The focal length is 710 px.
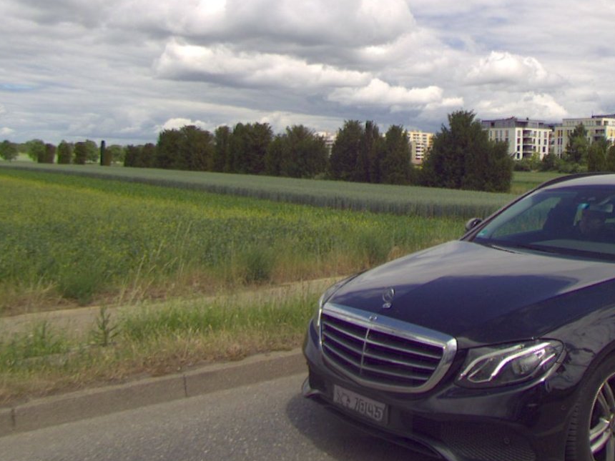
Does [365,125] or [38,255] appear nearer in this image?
[38,255]

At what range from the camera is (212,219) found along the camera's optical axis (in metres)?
18.8

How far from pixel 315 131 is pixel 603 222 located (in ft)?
200

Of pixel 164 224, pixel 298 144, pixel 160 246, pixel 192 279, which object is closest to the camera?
pixel 192 279

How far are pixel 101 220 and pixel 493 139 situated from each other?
33.3 metres

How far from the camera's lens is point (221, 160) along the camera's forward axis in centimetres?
7887

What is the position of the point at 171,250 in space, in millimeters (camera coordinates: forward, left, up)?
(13836, 2542, -343)

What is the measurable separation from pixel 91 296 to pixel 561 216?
857 centimetres

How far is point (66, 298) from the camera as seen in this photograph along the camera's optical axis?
38.6 ft

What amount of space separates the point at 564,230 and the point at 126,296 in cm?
845

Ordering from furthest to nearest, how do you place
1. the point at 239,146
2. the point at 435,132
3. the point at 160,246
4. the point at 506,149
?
the point at 239,146
the point at 435,132
the point at 506,149
the point at 160,246

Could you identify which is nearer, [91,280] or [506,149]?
[91,280]

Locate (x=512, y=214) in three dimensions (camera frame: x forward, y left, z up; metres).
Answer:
(5.08, -1.50, 0.12)

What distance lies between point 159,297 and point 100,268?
41.4 inches

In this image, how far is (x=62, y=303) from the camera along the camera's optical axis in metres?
11.7

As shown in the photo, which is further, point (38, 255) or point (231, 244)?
point (231, 244)

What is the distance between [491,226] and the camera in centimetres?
498

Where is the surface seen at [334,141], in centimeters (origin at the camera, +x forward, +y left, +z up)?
(5932, -232, 728)

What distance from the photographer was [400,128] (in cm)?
5307

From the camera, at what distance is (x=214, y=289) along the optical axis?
13.1m

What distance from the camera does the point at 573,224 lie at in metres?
5.38

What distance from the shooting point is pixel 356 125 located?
189ft

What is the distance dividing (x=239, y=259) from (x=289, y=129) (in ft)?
171
